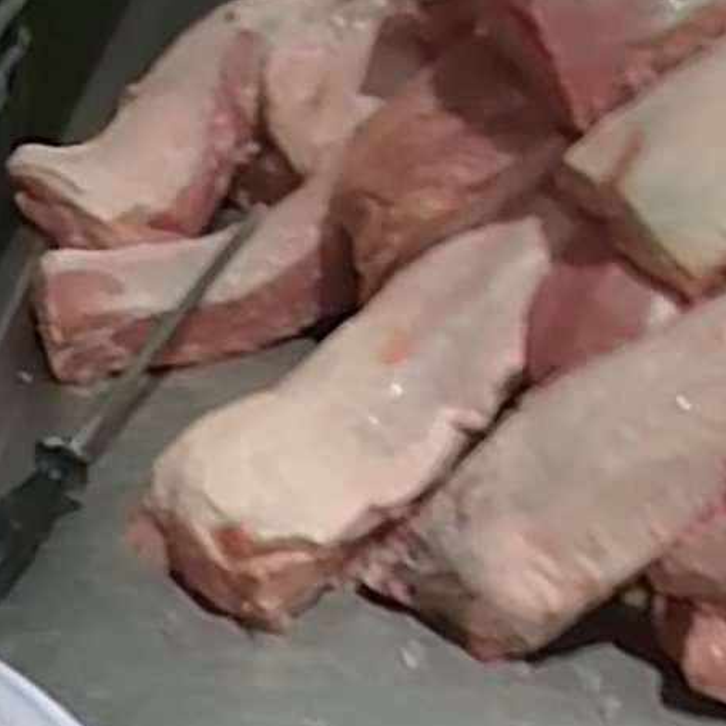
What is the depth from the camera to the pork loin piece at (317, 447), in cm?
81.0
